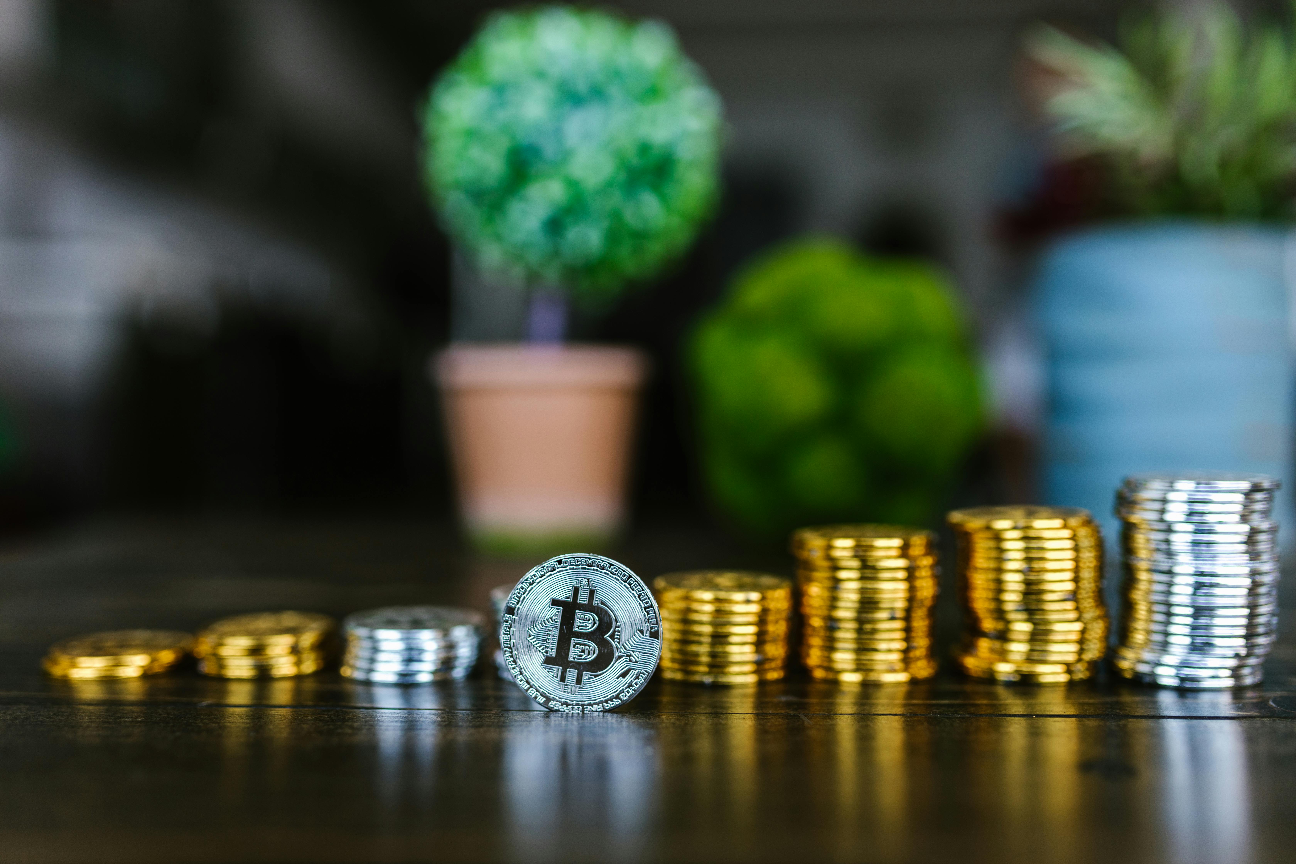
Length of the potted topiary plant at (560,232) (longest side) (millimeters)?

212mm

I'd like to know the width of the standing silver bitcoin coin at (581,634). Measure in millimeters.

39mm

Nearer to camera: the potted topiary plant at (560,232), or the small pile of gold coin at (1030,593)?

the small pile of gold coin

Of the terracotta flower pot at (541,441) and the standing silver bitcoin coin at (581,634), which is a longer way from the camera?

the terracotta flower pot

